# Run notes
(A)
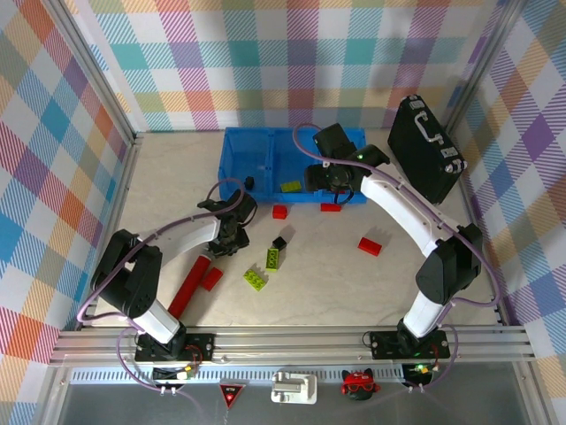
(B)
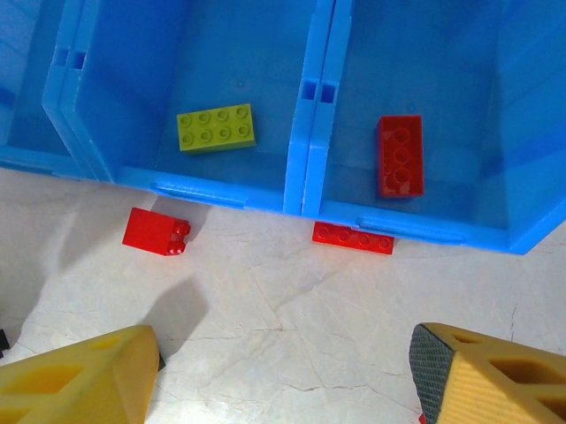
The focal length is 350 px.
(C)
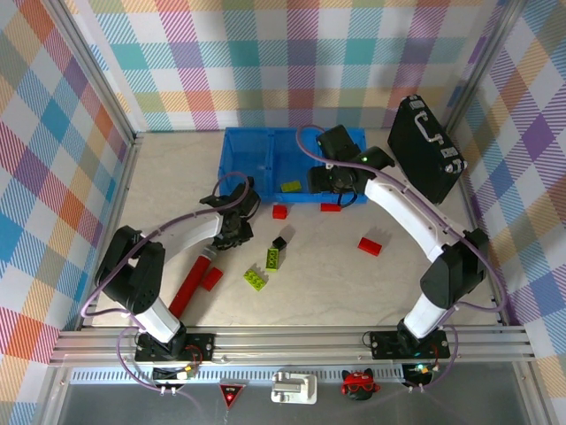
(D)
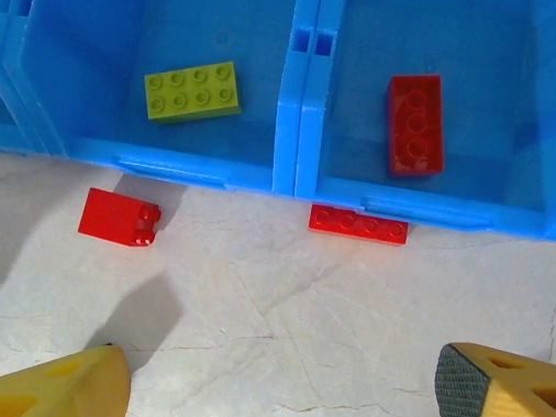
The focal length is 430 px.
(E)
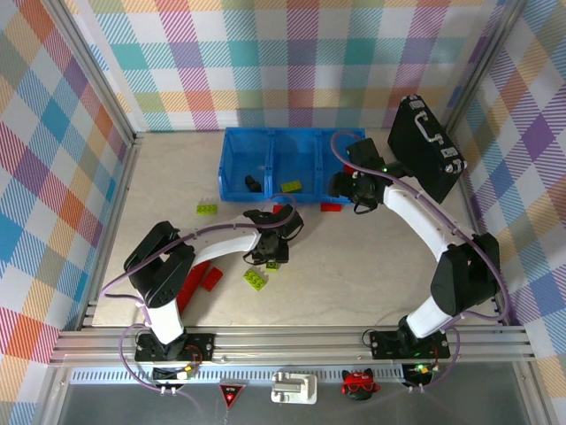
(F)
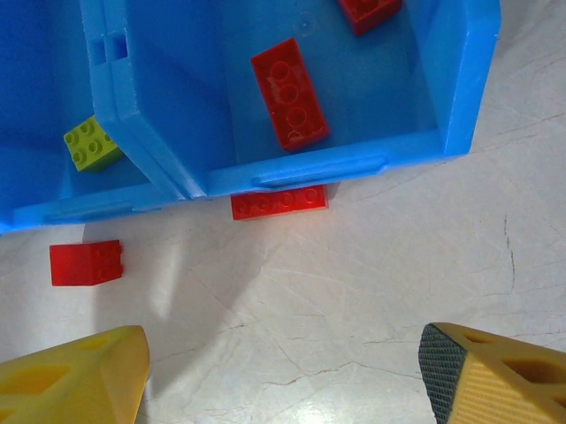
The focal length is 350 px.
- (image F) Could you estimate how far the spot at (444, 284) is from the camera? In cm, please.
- 22.3 centimeters.
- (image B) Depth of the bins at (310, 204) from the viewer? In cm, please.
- 23.1 centimeters.
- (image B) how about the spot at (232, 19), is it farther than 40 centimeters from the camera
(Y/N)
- N.
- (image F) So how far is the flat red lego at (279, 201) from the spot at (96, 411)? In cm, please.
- 16.9 centimeters.
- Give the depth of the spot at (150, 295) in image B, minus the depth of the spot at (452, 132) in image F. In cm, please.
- 14.9 centimeters.
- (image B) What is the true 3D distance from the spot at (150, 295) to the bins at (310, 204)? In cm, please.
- 17.3 centimeters.
